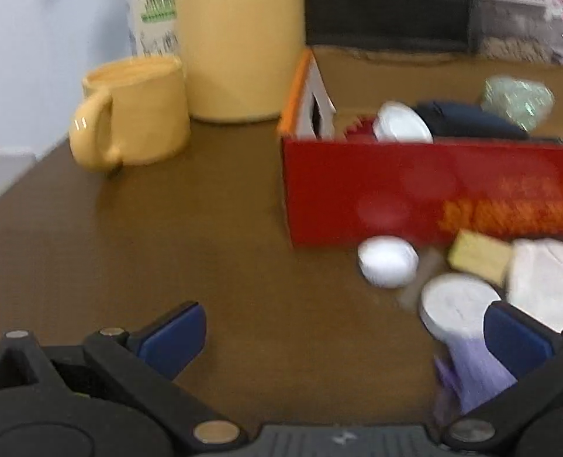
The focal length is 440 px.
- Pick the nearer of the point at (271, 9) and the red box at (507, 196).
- The closer one is the red box at (507, 196).
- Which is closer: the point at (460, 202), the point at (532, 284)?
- I'd say the point at (532, 284).
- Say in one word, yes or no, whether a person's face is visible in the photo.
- No
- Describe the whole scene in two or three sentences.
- A dark gripper with blue pads reaches over a brown table. On the right is an open red box holding several items, with small white, yellowish and purple items in front of it. A yellow mug and a larger yellow container stand toward the back left.
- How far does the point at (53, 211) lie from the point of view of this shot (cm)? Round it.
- Its depth is about 31 cm.
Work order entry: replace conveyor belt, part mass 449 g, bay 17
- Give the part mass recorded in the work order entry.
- 449 g
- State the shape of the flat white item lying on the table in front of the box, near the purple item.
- Round, like a disc
